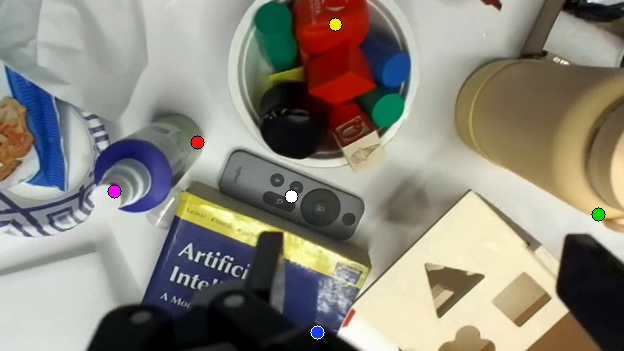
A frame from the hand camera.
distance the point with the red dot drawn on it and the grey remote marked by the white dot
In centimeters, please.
10.2

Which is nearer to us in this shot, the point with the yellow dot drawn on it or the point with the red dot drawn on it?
point with the yellow dot drawn on it

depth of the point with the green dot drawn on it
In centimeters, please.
29.9

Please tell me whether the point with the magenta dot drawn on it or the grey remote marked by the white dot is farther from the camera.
grey remote marked by the white dot

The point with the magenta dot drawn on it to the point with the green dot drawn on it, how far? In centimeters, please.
29.0

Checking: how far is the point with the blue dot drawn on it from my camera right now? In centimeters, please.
9.6

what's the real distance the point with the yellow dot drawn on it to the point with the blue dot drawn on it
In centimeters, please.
32.6

